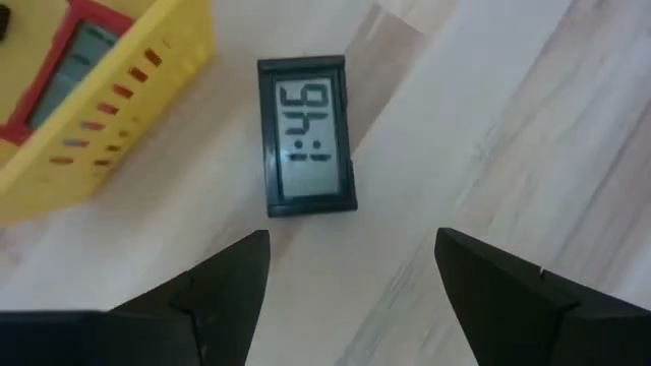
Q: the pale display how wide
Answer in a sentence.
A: Width-wise, the pale display comes in at 2.3 cm.
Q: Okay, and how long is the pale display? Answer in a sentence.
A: The object referred to as the pale display is roughly 4.6 cm long.
